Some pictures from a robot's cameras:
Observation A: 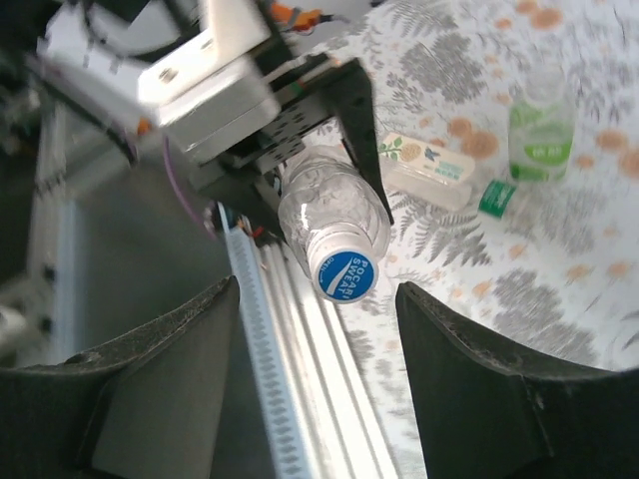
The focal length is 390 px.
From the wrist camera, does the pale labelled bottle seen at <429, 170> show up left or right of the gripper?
right

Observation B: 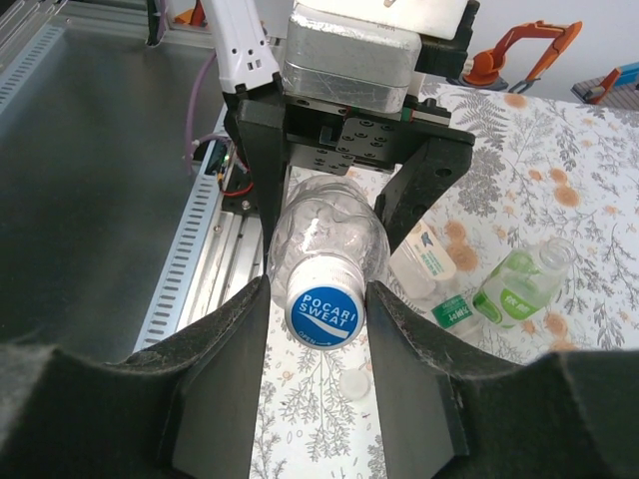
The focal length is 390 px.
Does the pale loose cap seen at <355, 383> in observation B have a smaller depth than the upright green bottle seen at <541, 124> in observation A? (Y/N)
N.

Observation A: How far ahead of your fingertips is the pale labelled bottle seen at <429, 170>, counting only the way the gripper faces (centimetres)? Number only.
27.4

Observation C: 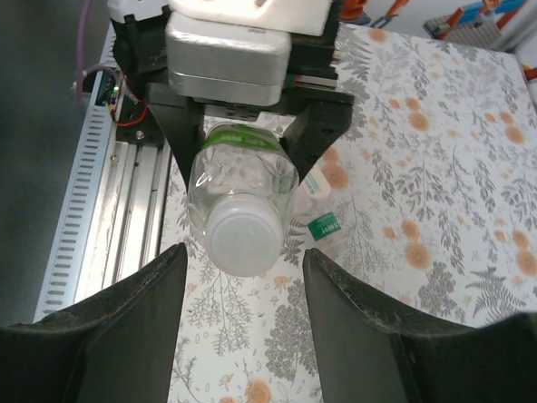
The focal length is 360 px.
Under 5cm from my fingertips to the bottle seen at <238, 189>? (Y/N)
Y.

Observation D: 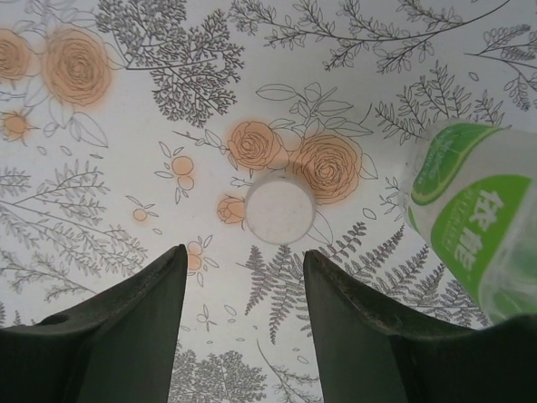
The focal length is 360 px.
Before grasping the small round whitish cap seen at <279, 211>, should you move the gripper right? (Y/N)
Y.

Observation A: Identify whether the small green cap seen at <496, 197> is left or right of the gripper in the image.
right

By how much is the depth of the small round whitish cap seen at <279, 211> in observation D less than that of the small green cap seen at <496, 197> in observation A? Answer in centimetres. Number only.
23.6

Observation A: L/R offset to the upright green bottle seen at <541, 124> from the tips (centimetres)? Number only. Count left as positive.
-20.6

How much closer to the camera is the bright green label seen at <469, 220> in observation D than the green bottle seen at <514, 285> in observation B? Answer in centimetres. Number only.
28.7

